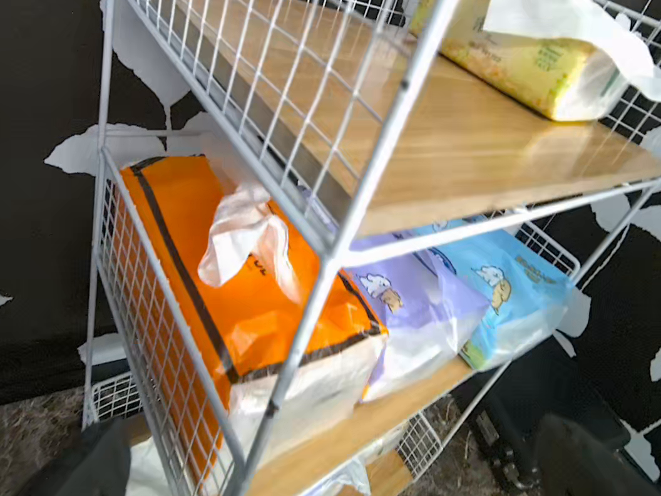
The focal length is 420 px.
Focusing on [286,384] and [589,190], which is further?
[589,190]

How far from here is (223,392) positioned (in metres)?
0.168

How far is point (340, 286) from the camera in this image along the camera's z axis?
220mm

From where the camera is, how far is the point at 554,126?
23.4 cm

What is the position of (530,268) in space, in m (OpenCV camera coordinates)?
(0.159, 0.014, 0.333)

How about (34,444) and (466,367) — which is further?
(34,444)

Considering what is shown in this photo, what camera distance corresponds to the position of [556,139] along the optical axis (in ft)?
0.707

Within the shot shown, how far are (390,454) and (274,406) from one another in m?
0.438

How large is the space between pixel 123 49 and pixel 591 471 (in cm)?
34.3

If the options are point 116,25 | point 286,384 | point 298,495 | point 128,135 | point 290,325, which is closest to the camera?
point 286,384

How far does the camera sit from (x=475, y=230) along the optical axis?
0.137 meters

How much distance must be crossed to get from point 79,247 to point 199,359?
290 millimetres

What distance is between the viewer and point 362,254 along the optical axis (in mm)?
104

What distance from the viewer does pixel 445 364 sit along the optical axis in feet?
1.000

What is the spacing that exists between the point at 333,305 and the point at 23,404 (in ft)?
1.303

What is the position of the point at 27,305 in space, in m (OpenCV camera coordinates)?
(-0.285, 0.049, 0.411)

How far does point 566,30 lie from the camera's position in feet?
0.677

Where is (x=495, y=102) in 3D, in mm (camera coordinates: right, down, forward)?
(95, -79, 232)

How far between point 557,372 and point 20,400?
675 mm

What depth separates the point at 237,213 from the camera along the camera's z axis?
19.6cm

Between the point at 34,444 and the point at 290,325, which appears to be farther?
the point at 34,444

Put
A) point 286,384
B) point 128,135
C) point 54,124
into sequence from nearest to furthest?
point 286,384 < point 54,124 < point 128,135

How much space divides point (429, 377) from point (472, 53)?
0.661ft
